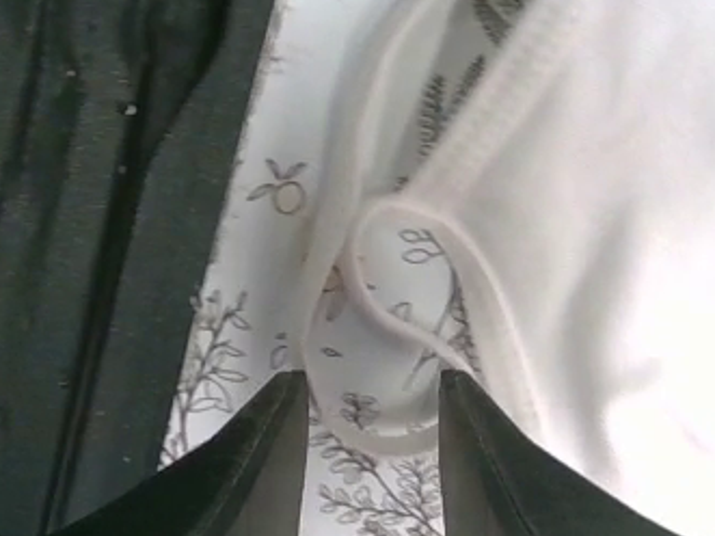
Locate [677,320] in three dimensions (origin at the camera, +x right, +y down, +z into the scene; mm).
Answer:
(56, 9, 148)

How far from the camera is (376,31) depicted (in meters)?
0.143

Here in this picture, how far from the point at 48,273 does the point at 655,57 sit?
0.111 meters

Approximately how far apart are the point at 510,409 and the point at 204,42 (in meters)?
0.086

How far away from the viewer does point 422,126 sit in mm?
148

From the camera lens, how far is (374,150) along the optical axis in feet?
0.488

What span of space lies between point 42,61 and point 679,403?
0.126 metres

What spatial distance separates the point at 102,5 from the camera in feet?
0.464

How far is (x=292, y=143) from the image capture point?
0.148 meters

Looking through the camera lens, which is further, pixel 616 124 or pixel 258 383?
pixel 258 383

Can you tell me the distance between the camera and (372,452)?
16.9 cm

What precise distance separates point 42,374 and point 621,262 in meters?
0.109

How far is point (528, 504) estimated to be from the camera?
0.278 feet

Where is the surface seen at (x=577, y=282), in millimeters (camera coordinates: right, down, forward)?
(39, 2, 149)

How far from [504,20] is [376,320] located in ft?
0.191

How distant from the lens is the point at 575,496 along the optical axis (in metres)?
0.088

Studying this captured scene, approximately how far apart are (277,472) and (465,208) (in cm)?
6.2

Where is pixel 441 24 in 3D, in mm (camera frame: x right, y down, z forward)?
(14, -41, 143)

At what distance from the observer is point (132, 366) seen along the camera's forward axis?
0.162 metres

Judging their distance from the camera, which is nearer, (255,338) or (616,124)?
(616,124)
